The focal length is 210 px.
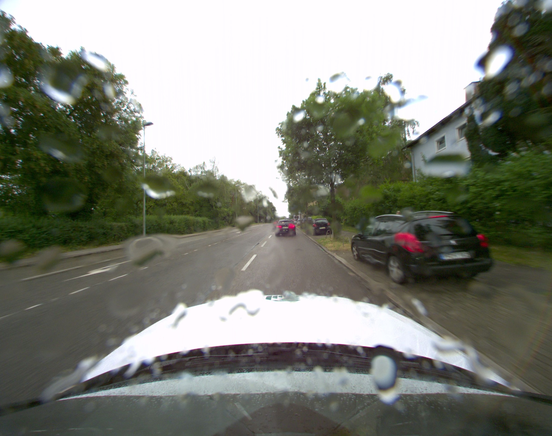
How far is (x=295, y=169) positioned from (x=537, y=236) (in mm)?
8938

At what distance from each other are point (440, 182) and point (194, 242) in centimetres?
1580

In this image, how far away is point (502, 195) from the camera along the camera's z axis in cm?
653

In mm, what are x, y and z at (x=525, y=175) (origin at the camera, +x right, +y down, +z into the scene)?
(7133, -1190, 6006)

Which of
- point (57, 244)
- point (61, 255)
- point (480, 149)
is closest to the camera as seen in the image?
point (480, 149)

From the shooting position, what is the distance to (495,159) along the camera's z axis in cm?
787

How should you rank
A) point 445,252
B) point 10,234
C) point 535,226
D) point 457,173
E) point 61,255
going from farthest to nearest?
1. point 61,255
2. point 10,234
3. point 457,173
4. point 535,226
5. point 445,252

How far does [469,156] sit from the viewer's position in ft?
27.6

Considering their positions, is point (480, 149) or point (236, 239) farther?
point (236, 239)

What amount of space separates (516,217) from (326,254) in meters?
5.85

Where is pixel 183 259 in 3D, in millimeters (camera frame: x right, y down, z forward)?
(-3854, 1685, 8239)

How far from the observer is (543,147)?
5838 millimetres

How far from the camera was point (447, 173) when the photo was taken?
334 inches

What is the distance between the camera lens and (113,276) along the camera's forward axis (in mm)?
5891

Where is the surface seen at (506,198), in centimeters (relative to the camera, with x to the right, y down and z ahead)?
(701, -56, 639)

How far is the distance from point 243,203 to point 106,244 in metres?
64.2

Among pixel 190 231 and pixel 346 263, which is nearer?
pixel 346 263

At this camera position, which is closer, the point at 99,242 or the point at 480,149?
the point at 480,149

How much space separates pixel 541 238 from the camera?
575 cm

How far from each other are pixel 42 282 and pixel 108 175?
10.4 meters

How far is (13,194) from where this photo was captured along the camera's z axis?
1215cm

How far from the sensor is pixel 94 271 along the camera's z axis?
22.1 feet

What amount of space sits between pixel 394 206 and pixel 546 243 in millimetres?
7944
